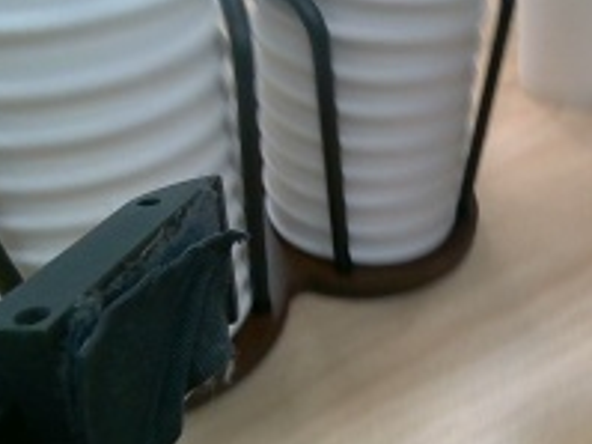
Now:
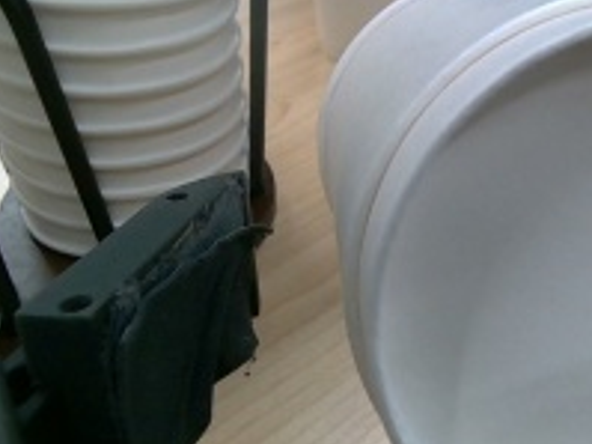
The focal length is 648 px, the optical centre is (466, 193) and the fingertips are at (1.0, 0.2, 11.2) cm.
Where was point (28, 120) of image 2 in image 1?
[303, 132]
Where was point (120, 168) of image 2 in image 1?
[363, 184]
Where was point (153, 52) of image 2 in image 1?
[409, 84]
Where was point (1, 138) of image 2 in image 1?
[273, 145]
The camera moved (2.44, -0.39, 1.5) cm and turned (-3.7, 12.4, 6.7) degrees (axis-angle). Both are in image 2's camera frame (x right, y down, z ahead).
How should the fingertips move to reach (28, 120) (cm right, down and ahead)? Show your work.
Match in image 1: (303, 132)
Lens distortion: small
Corrected for the turn = (303, 132) rotated by (3.7, -12.4, -6.7) degrees = (132, 112)
Disparity in x = 132 - 28 = 104 px
Pixels from centre = 132 - 466 = -334 px
Depth = (focal length · move right - pixels from centre · move ahead) / disparity = (648 · 2.44 - (-334) · 1.5) / 104 = (1581.12 - (-501)) / 104 = 2082.12 / 104 = 20.0 cm
Right of the camera ≈ -13.7 cm
Down from the camera ≈ -2.3 cm
From the fingertips = (right, down, depth) - fingertips = (-13.7, -2.3, 20.0) - (1.0, 0.2, 11.2) = (-14.7, -2.5, 8.8) cm
Would the fingertips close on that exact spot? no
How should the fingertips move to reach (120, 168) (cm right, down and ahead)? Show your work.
Match in image 1: (363, 184)
Lens distortion: small
Corrected for the turn = (363, 184) rotated by (3.7, -12.4, -6.7) degrees = (209, 162)
Disparity in x = 209 - 120 = 89 px
Pixels from centre = 209 - 466 = -257 px
Depth = (focal length · move right - pixels from centre · move ahead) / disparity = (648 · 2.44 - (-257) · 1.5) / 89 = (1581.12 - (-385.5)) / 89 = 1966.62 / 89 = 22.1 cm
Right of the camera = (x - centre x) · depth / focal length = (120 - 466) · 22.1 / 648 = -11.8 cm
Down from the camera = (y - centre y) · depth / focal length = (168 - 193) · 22.1 / 648 = -0.9 cm
From the fingertips = (right, down, depth) - fingertips = (-11.8, -0.9, 22.1) - (1.0, 0.2, 11.2) = (-12.8, -1.1, 10.9) cm
Would the fingertips close on that exact spot? no
